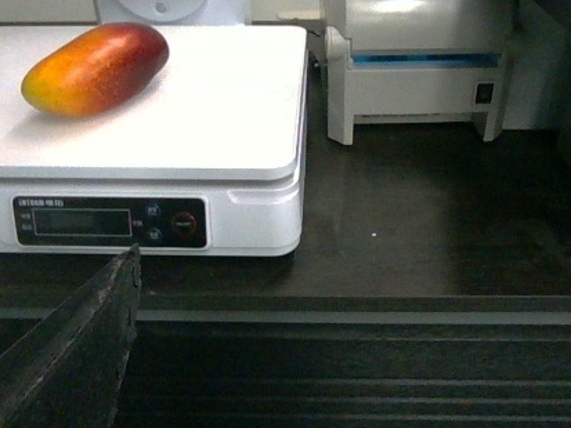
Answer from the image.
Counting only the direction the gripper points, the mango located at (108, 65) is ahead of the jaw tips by 12 in.
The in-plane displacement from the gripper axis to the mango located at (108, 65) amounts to 6 in to the left and 3 in down.
